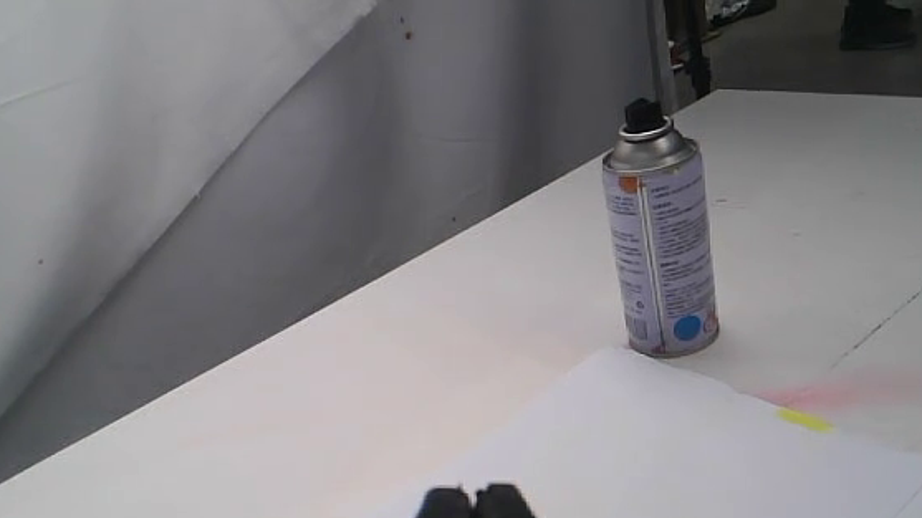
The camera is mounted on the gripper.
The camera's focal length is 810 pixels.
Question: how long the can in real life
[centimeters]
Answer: 16.3 centimeters

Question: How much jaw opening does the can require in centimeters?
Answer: 5.9 centimeters

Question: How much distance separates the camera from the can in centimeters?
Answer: 49.6 centimeters

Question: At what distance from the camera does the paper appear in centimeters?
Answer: 40.9 centimeters

